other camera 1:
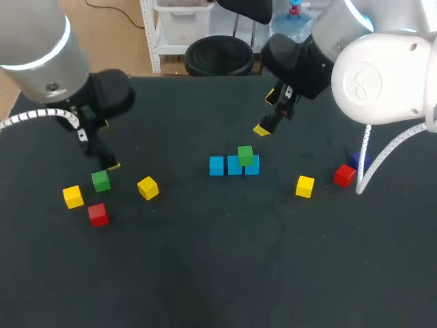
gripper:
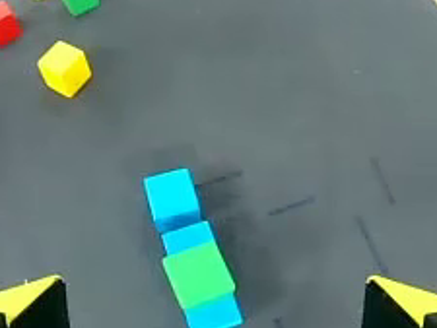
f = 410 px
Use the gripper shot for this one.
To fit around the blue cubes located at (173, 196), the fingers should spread 0.031 m.
